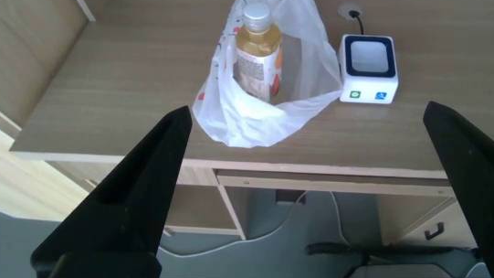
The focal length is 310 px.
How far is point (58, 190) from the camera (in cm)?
75.1
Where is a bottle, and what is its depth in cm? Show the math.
Location: (258, 36)
Endpoints: (237, 52), (281, 53)
Size in the image = sqrt((281 - 237)**2 + (53 - 52)**2) = 44 px
Real size ~ 6.2 cm
Depth = focal length * real size / size in the image = 310 * 6.2 / 44 = 43.7 cm
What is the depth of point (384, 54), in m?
0.51
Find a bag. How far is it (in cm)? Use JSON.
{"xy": [247, 122], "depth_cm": 41.4}
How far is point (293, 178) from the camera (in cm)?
54.7
